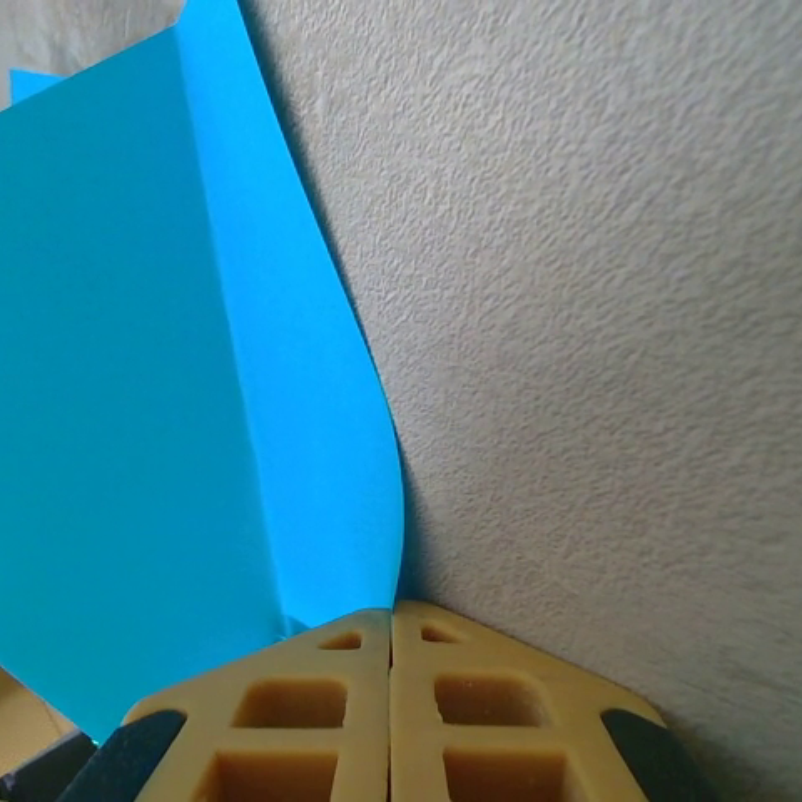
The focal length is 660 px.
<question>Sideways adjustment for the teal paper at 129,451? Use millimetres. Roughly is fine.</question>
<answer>left: 40</answer>
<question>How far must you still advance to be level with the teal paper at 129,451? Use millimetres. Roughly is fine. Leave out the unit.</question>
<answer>16</answer>
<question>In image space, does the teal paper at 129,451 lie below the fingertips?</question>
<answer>no</answer>
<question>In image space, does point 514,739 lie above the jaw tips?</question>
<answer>no</answer>
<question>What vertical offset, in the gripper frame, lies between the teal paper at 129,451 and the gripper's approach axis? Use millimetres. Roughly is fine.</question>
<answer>up: 20</answer>
